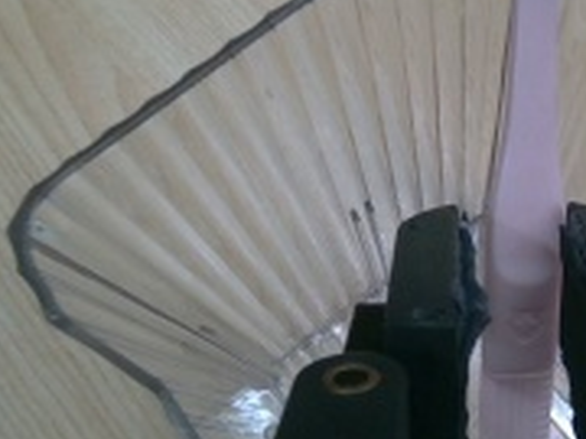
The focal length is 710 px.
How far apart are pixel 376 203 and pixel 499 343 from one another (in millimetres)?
57

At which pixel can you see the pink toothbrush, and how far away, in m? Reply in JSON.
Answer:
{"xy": [522, 177], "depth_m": 0.088}

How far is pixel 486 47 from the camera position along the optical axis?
12.0 centimetres

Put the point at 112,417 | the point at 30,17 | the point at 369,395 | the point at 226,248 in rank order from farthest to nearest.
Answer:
1. the point at 30,17
2. the point at 112,417
3. the point at 226,248
4. the point at 369,395

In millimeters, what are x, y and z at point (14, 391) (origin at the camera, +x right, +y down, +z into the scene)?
(-69, 44, 199)

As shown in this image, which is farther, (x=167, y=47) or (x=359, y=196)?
(x=167, y=47)

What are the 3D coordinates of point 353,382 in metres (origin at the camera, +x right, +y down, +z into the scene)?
(0.006, 0.016, 0.071)

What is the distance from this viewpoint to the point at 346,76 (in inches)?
4.18

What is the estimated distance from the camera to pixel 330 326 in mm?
182

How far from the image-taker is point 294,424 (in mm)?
64

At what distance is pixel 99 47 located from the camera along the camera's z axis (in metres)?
0.235

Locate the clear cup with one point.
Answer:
(252,141)

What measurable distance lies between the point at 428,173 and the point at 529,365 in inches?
2.49

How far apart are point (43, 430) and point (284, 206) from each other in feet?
0.345

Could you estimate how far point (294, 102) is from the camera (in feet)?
0.343

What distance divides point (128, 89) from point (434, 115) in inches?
4.85

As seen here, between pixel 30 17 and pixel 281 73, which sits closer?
pixel 281 73

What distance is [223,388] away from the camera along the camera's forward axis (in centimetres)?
18.8

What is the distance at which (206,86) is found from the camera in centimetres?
9.3
